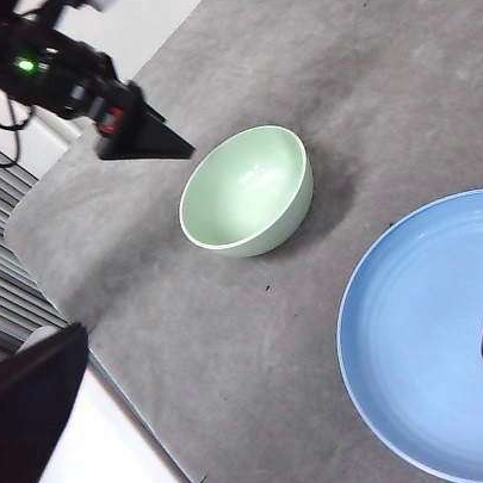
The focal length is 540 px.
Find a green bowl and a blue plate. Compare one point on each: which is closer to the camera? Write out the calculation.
Green bowl: pixel (248, 191), depth ≈ 55.0 cm
Blue plate: pixel (454, 307), depth ≈ 37.3 cm
Depths: 37.3 < 55.0
Answer: blue plate
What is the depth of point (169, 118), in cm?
70.6
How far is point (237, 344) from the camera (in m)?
0.454
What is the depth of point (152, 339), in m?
0.507
